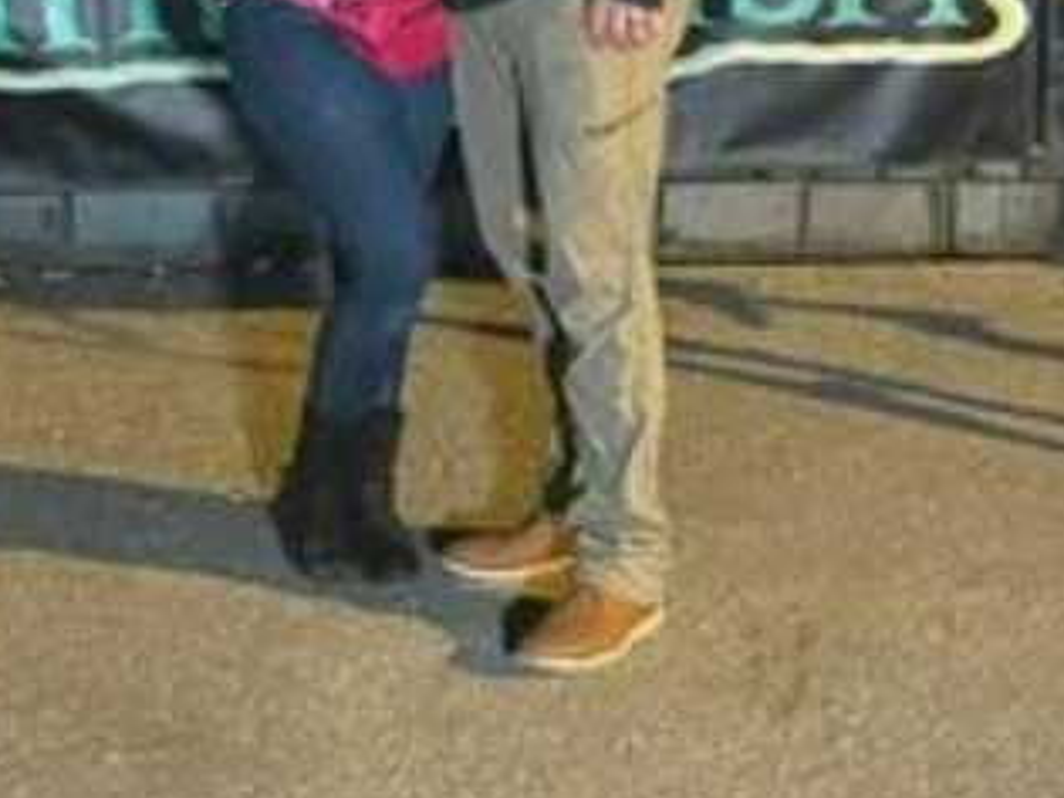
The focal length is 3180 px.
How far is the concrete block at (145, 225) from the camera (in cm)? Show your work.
Edge pixels: (72, 225), (232, 225)
Real span ≈ 39.1 cm
Span in the image = 232 − 72 = 160 px
Depth = focal length × real span ÷ span in the image = 3180 × 39.1 ÷ 160 = 777.1 cm
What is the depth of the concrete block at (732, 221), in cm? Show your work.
Edge pixels: (660, 223), (802, 224)
Real span ≈ 35.5 cm
Span in the image = √((802 − 660)² + (224 − 223)²) = 142 px
Depth = focal length × real span ÷ span in the image = 3180 × 35.5 ÷ 142 = 795.0 cm
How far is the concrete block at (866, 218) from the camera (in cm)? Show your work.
Edge pixels: (803, 221), (952, 217)
Real span ≈ 37.3 cm
Span in the image = √((952 − 803)² + (221 − 217)²) = 149 px
Depth = focal length × real span ÷ span in the image = 3180 × 37.3 ÷ 149 = 796.1 cm
